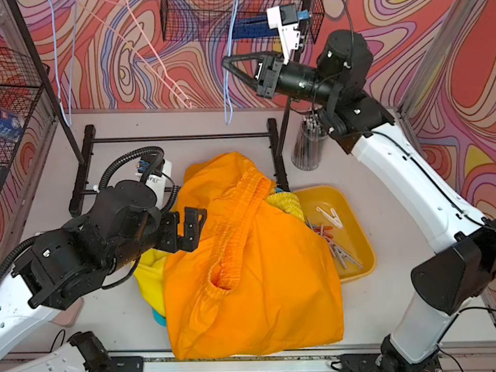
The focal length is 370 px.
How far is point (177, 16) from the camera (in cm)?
102.3
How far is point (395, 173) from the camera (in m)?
0.505
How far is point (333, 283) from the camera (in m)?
0.808
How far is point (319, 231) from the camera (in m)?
0.925
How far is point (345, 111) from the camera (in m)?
0.549
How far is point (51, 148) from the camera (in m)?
1.134
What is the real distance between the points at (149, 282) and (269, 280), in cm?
24.4
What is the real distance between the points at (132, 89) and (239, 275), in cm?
72.2
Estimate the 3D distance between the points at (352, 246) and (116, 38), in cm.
84.9
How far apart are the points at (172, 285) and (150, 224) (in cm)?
23.7
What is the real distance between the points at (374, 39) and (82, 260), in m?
0.980
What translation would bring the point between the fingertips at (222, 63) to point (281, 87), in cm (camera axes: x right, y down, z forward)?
9.6, 4.7, -3.3
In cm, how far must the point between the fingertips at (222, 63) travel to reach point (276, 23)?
11.2
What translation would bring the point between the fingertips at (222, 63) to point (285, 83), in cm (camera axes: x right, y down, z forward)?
10.1, 4.1, -3.8
